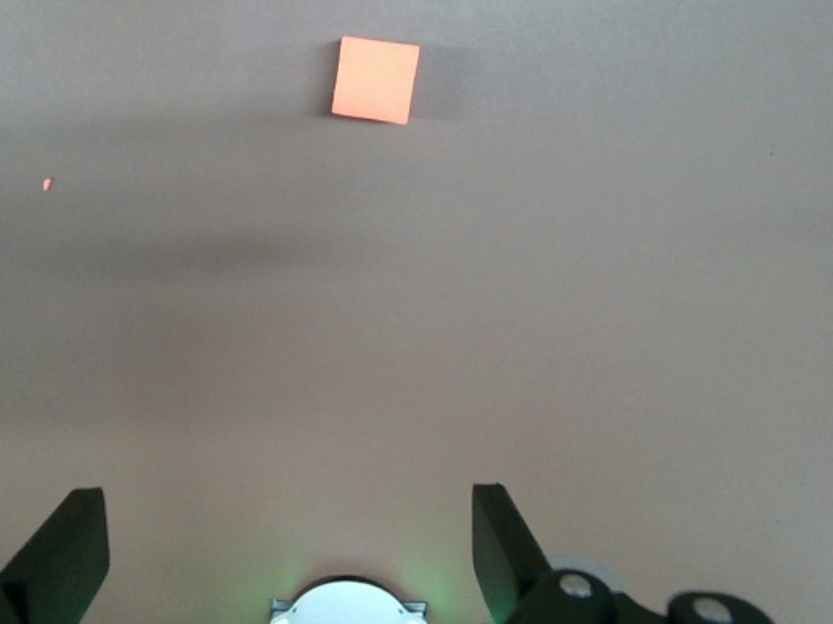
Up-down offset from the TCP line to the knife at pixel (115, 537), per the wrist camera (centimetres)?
Can't see any knife
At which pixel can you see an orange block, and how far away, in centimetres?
(376, 81), 48.4 cm
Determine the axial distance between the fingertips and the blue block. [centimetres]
Not visible
